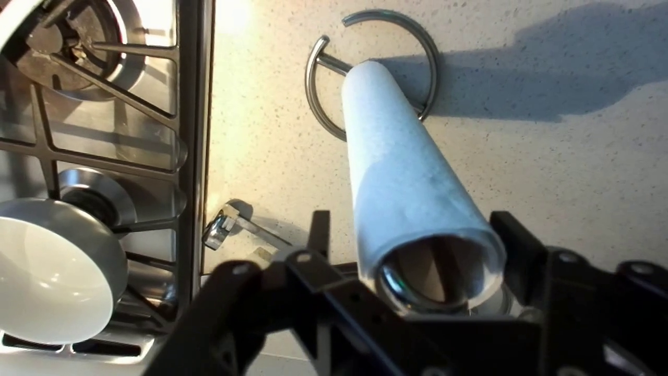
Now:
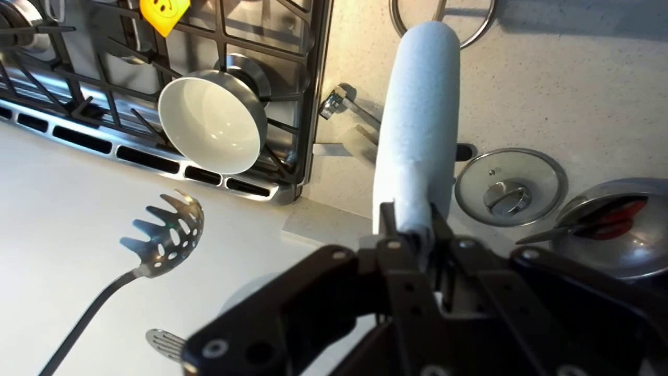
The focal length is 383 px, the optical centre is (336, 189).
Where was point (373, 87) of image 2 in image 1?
[274, 202]
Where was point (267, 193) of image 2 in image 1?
[137, 351]
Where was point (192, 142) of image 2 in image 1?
[10, 300]
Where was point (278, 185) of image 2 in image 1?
[153, 337]
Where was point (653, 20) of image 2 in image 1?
[580, 117]
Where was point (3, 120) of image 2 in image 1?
out of view
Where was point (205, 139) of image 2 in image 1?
[31, 290]
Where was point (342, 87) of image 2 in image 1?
[233, 206]
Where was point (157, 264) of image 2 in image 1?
out of view
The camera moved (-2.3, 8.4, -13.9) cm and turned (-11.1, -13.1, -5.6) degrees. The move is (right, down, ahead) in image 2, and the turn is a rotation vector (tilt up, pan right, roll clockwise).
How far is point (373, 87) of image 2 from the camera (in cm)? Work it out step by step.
Same point in image 1: (274, 202)
Lens distortion: small
With the camera's turn undone = (274, 202) rotated by (11.1, 13.1, 5.6) degrees = (365, 125)
Shift in y = 125 - 87 = 38 px
Pixels from centre = 125 - 189 = -64 px
Depth = (focal length × move down - pixels from centre × move ahead) / shift = (383 × 8.4 - (-64) × (-13.9)) / 38 = (3217.2 - 889.6) / 38 = 2327.6 / 38 = 61.3 cm
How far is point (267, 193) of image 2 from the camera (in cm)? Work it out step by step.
Same point in image 1: (137, 351)
Lens distortion: small
With the camera's turn undone = (137, 351) rotated by (11.1, 13.1, 5.6) degrees = (236, 246)
Shift in y = 246 - 193 = 53 px
Pixels from centre = 246 - 189 = 57 px
Depth = (focal length × move down - pixels from centre × move ahead) / shift = (383 × 8.4 - 57 × (-13.9)) / 53 = (3217.2 - (-792.3)) / 53 = 4009.5 / 53 = 75.7 cm
